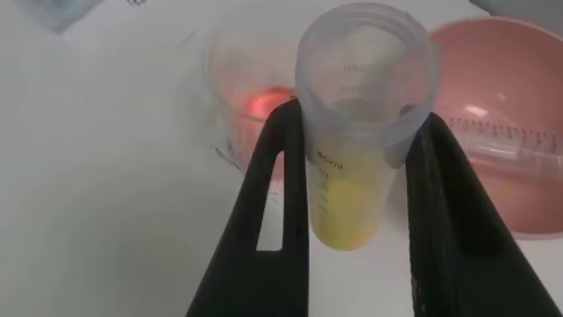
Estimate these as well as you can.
Which is nearest the camera out of pixel (481,7) and pixel (362,247)?
Answer: pixel (362,247)
Which is nearest the camera out of pixel (305,71) and pixel (412,3)?
Answer: pixel (305,71)
Which is nearest the camera out of pixel (109,37) and pixel (40,295)?
Answer: pixel (40,295)
distance camera pixel (246,239)
Answer: 8.7 centimeters
Between pixel (40,295) and pixel (412,3), how far is it?
Answer: 36.1 centimeters
How far is pixel (109,37) away from pixel (362,247)?
Answer: 26.0 centimeters
what's the real distance pixel (246,239) to pixel (305,71)
Answer: 4.4 centimeters
